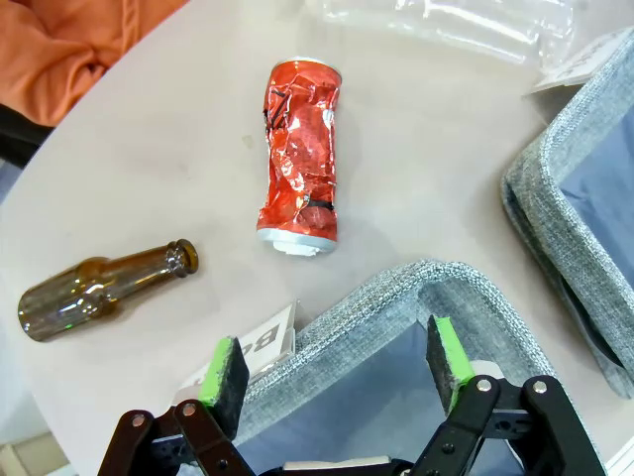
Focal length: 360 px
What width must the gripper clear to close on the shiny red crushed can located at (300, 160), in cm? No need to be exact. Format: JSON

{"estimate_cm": 4}

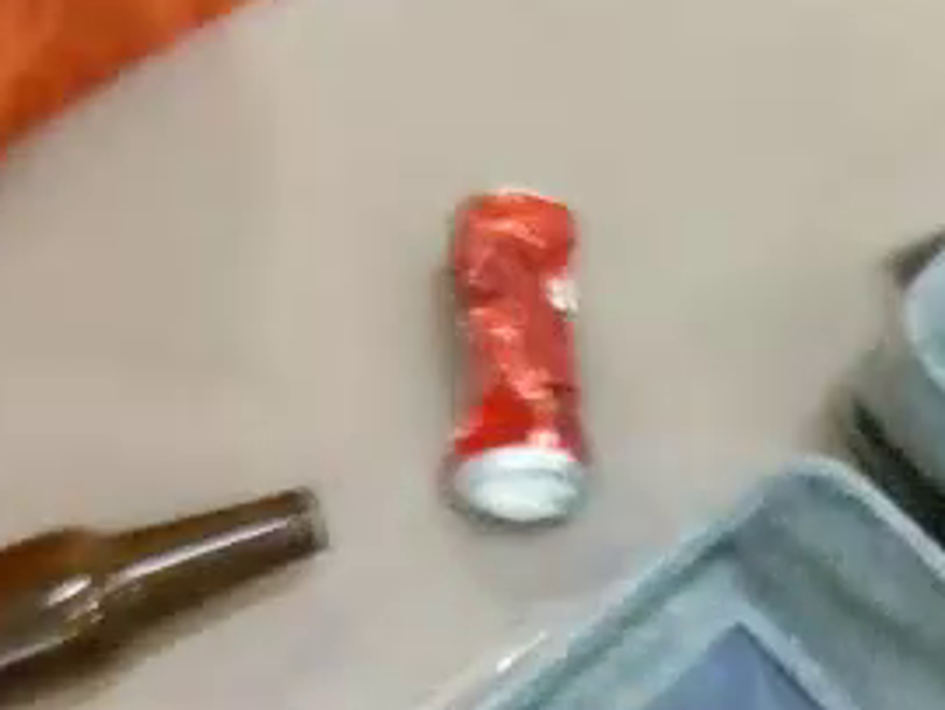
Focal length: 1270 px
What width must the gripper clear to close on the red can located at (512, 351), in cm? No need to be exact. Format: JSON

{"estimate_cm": 5}

